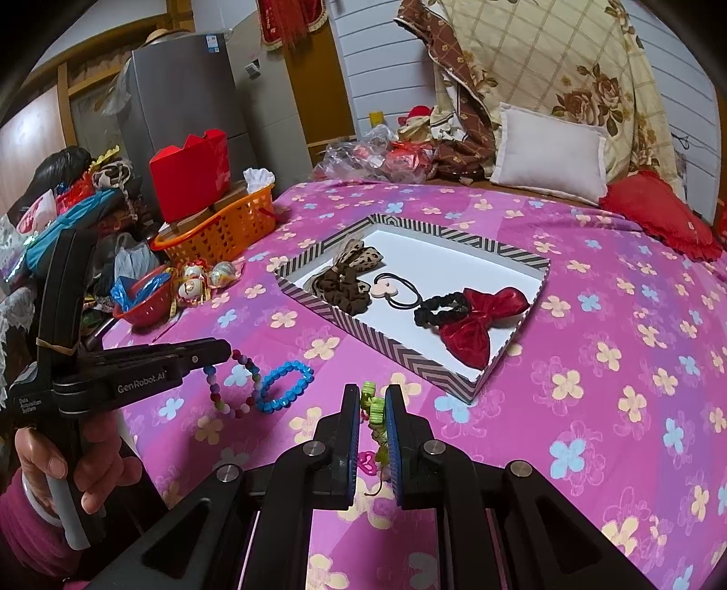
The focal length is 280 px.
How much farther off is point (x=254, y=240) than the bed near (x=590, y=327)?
about 372 mm
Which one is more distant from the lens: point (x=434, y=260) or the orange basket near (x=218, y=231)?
the orange basket near (x=218, y=231)
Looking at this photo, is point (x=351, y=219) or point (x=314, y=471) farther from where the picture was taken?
point (x=351, y=219)
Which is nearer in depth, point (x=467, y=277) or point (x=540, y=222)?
point (x=467, y=277)
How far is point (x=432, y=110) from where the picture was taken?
about 838 mm
